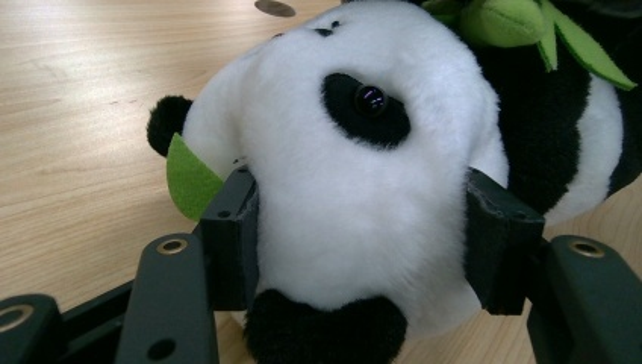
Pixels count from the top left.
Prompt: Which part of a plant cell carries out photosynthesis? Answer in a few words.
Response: The chloroplast

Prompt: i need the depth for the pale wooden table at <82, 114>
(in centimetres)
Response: 19.4 centimetres

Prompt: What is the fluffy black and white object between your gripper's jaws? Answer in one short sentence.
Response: It is a plush panda toy.

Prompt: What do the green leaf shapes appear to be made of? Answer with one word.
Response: Felt

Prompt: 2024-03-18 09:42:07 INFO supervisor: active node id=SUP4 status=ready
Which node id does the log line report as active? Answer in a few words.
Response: SUP4

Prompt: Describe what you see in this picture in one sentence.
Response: A black and white stuffed panda with green leaf-shaped pieces sits between the dark jaws of a gripper, over a pale wood-grain surface.

